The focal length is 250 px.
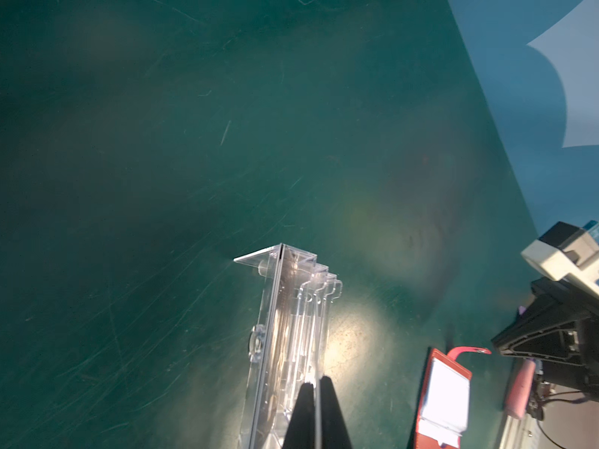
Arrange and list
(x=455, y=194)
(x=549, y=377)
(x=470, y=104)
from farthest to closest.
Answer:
(x=470, y=104) → (x=455, y=194) → (x=549, y=377)

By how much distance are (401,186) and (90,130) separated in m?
0.307

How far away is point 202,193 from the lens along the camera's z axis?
20.3cm

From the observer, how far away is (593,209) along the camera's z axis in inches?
19.75

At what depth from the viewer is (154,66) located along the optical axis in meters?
0.198

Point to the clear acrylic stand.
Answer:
(289,330)

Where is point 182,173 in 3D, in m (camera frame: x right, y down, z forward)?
(-0.088, -0.035, 0.198)

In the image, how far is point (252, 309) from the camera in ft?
0.690

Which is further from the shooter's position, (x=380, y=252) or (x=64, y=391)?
(x=380, y=252)

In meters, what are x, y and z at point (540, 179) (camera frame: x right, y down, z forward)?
(0.541, -0.095, 0.533)

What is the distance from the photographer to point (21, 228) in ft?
0.502

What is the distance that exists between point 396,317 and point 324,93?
253 millimetres

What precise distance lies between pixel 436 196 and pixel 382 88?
160mm

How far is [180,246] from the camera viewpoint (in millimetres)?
191

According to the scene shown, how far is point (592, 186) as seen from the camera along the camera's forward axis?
486 mm

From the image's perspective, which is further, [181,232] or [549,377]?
[549,377]

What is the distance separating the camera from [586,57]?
41.0 centimetres

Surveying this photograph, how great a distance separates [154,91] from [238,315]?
171 mm
